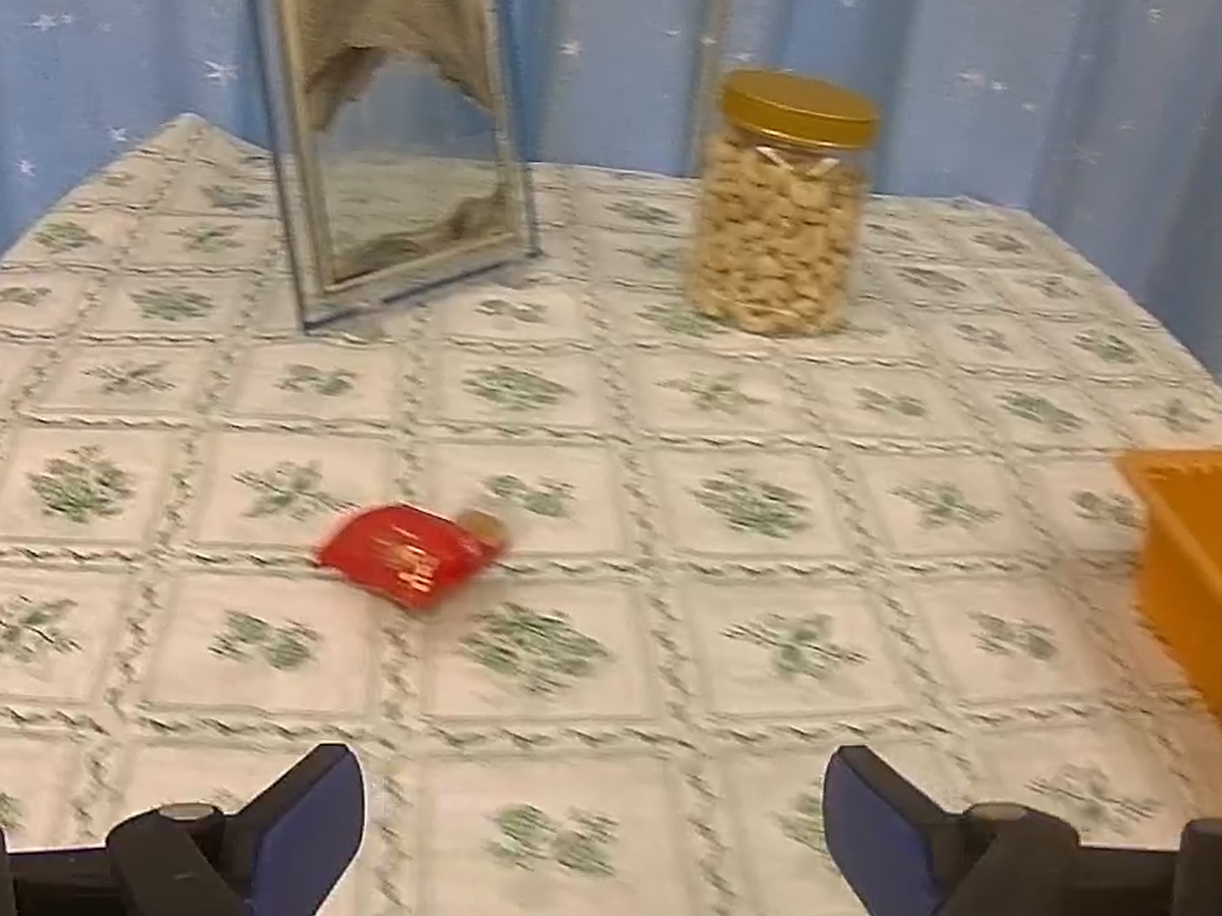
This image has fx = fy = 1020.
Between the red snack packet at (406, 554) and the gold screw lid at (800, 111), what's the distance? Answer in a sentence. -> It comes to 327 millimetres.
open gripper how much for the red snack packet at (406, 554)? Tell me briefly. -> roughly 37 millimetres
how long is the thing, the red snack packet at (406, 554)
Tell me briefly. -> 63 millimetres or so.
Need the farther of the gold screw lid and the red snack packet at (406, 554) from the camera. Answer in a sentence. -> The gold screw lid sits farther back.
